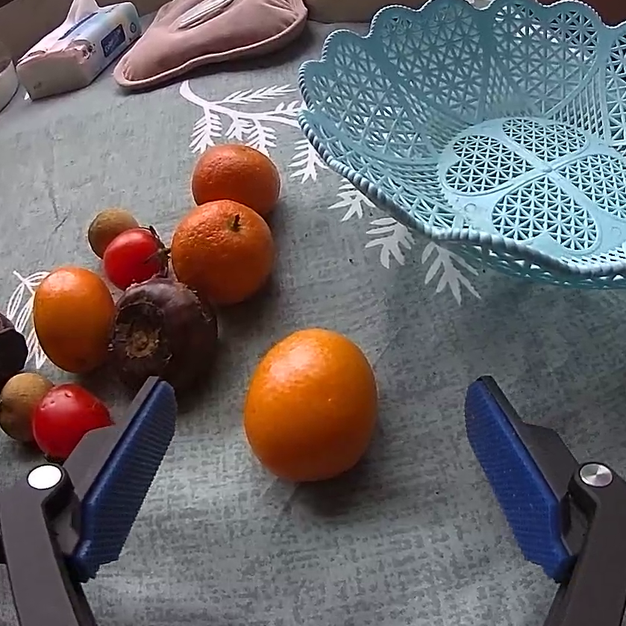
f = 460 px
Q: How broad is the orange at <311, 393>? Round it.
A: Width-wise, the orange at <311, 393> comes in at 0.04m.
